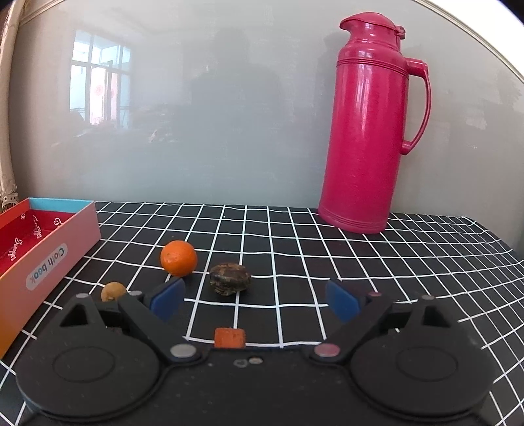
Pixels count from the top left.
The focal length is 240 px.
* **the dark wrinkled fruit est. width:** 0.04 m
* **which nearer the orange chunk vs the tall pink thermos:** the orange chunk
* **the dark wrinkled fruit observed depth:** 0.22 m
